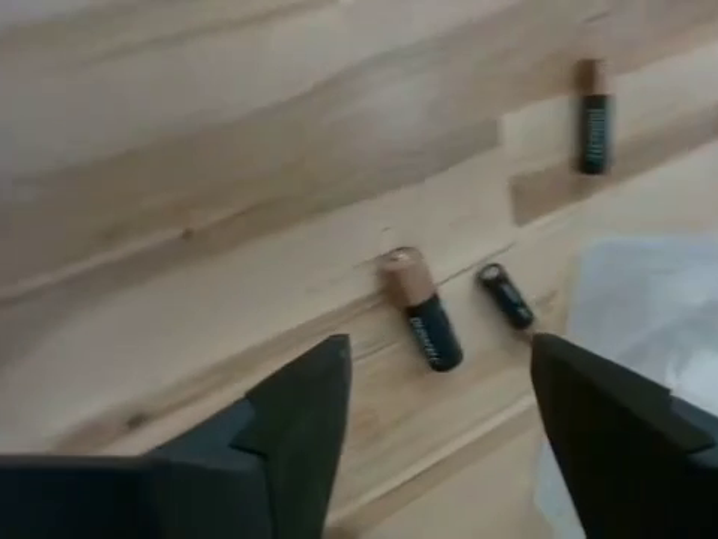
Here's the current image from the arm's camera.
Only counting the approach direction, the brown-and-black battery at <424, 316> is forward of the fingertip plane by 6.9 cm.
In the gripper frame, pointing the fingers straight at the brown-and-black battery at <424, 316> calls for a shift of 0.3 cm to the left and 2.2 cm down.
